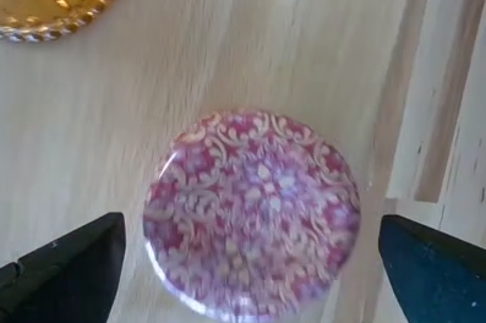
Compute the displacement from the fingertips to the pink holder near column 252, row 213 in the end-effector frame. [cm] left by 0.1 cm, then up by 1.0 cm, then back by 0.3 cm
